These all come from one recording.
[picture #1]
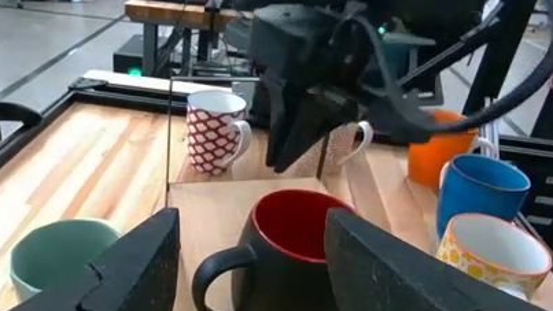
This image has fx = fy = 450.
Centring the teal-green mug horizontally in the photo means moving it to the right.
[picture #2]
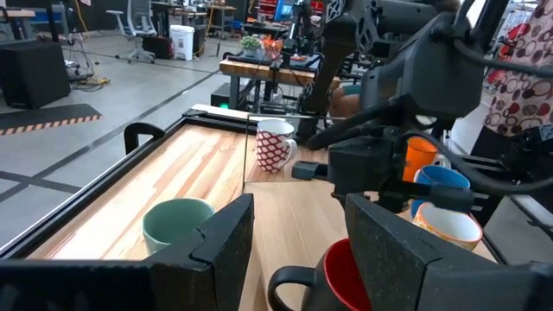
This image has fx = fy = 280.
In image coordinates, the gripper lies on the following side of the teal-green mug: right.
